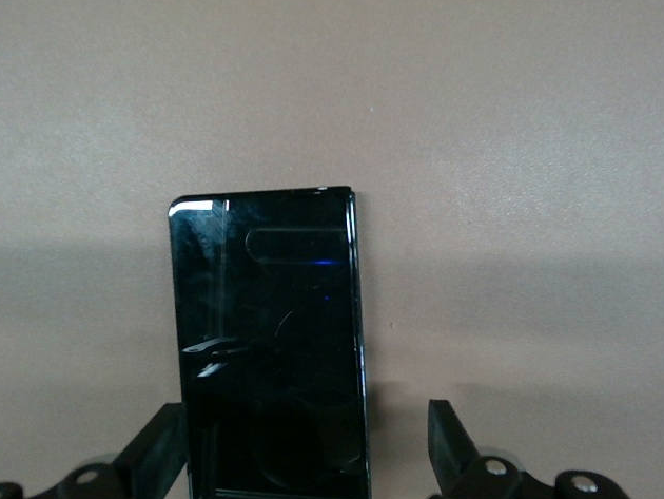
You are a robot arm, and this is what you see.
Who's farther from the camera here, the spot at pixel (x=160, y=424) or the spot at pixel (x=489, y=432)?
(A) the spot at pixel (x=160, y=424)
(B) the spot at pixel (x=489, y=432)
B
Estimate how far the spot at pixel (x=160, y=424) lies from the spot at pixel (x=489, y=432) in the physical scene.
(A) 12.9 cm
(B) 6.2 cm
A
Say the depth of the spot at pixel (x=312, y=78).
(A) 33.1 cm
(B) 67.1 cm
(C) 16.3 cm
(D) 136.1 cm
C
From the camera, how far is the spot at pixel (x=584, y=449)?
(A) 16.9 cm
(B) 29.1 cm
A
